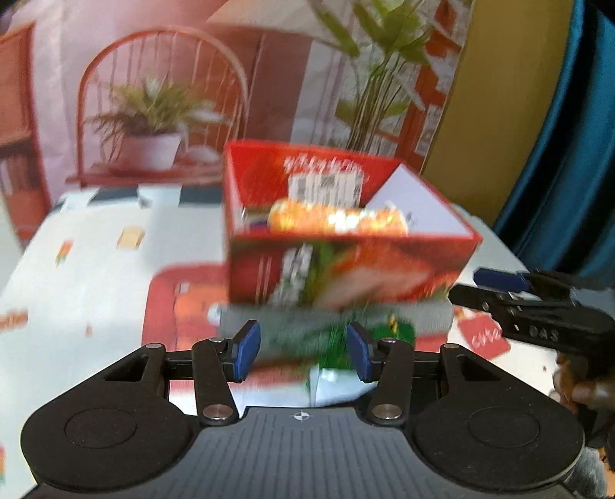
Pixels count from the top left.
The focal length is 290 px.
How far is the table at pixel column 77, row 249 from me, looking through this camera?
=> 0.338 m
What's the z-distance of the orange patterned packet at pixel column 338, row 220 from the camera?
=> 0.410 m
How far does the folded cloth at pixel column 334, row 323 lie from the point of view of this shot?
=> 0.304 m
Distance between the table at pixel column 77, row 249 and the red mat at pixel column 181, row 307 please
=> 0.211 m
